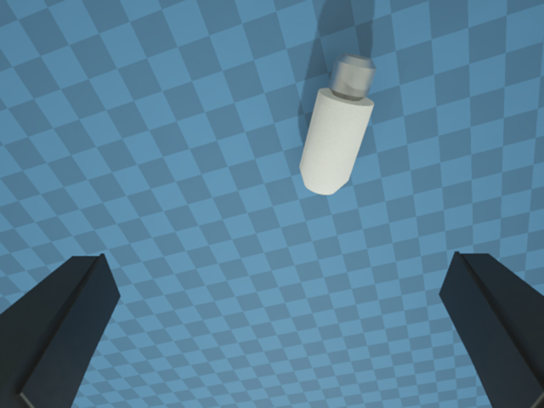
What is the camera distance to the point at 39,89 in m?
0.139

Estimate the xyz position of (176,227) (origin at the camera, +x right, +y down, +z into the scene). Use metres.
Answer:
(-0.048, 0.012, 0.174)

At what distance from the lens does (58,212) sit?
170 mm

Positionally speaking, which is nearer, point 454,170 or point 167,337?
point 454,170

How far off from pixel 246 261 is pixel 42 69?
12.3 cm

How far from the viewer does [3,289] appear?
198 millimetres

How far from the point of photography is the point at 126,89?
0.455ft

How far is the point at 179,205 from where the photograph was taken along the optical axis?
0.167 metres

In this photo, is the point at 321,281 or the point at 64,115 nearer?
the point at 64,115

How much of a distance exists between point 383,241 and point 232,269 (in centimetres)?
8.1

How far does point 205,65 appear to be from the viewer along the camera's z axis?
0.438 feet

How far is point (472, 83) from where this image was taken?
0.444ft

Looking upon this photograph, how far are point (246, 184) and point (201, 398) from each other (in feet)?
0.595

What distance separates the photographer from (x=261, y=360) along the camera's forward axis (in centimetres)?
22.9

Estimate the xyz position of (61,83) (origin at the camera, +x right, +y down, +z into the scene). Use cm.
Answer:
(-8.4, -4.8, 13.8)

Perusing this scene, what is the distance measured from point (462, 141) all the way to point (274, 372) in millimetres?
184
